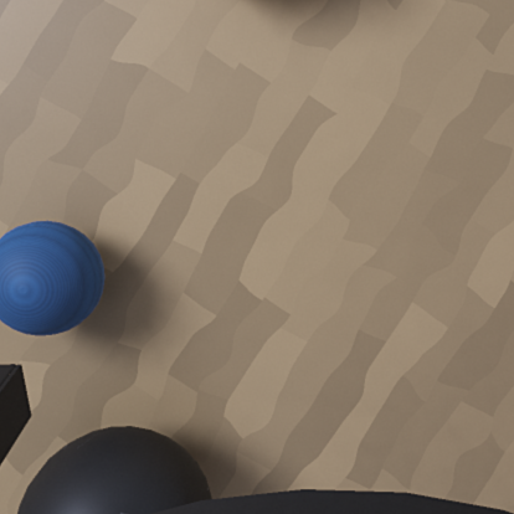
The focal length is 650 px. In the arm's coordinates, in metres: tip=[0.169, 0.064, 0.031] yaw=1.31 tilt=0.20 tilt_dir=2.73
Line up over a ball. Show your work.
Ball: pixel (42, 278)
Going straight down, the gripper lands at: (285, 262)
Offset right in the picture ~ -0.078 m
Offset up in the picture ~ 0.006 m (measured in the arm's xy plane; from this camera angle, the point appears below the landing spot)
Picture right, in the arm's axes = (cos(yaw), sin(yaw)) = (cos(1.31), sin(1.31)) = (0.258, 0.966)
Picture up, in the arm's axes = (-sin(yaw), cos(yaw)) = (-0.966, 0.258)
Move = offset right * picture right + offset up * picture up = -0.078 * (0.258, 0.966) + 0.006 * (-0.966, 0.258) = (-0.026, -0.074) m
New position = tip + move = (0.169, 0.064) + (-0.026, -0.074) = (0.143, -0.010) m
Distance to move = sqrt((-0.026)**2 + (-0.074)**2) = 0.078 m
Lined up already (within 0.02 m)? 0.078 >= 0.02, so no
